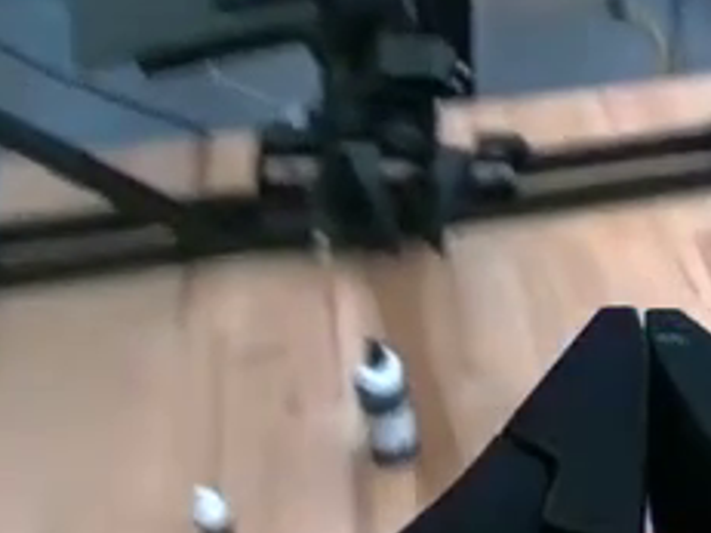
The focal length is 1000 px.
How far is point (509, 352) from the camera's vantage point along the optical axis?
78.7 centimetres

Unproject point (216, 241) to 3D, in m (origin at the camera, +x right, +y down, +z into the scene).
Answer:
(-0.116, -0.023, 0.915)

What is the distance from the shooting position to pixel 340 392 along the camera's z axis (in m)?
0.79

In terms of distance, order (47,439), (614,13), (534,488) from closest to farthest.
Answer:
(534,488), (47,439), (614,13)

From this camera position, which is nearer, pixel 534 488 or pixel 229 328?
pixel 534 488

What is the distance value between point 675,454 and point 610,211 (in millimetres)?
836

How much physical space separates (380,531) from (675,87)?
1.862ft

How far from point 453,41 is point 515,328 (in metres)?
0.45

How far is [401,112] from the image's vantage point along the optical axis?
69.2 centimetres

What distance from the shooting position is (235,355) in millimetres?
828

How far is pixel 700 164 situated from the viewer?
905mm

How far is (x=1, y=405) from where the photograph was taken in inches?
32.61

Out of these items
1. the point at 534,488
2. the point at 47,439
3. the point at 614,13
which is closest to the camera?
the point at 534,488

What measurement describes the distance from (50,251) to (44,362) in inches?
4.73

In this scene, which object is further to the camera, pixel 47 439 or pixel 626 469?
pixel 47 439

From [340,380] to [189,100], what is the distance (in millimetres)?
1780

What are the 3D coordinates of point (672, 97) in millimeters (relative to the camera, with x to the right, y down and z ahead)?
(327, -174, 983)

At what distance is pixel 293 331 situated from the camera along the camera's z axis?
83.8cm

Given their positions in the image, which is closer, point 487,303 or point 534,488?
point 534,488

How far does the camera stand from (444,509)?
6.5cm

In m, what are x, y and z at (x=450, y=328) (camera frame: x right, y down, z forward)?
(0.080, 0.050, 0.815)

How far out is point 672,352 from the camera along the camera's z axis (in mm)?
88

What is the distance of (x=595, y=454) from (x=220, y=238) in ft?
2.80
